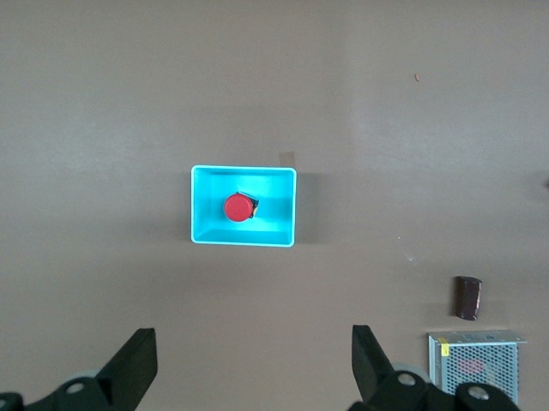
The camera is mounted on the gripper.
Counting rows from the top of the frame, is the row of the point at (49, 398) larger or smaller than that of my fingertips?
Larger
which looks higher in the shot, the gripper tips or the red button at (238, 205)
The red button at (238, 205)
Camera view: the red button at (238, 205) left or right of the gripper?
Left
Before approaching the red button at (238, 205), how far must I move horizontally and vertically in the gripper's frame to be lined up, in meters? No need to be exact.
0.04 m left, 0.04 m up
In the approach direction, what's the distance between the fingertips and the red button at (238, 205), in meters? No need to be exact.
0.29 m
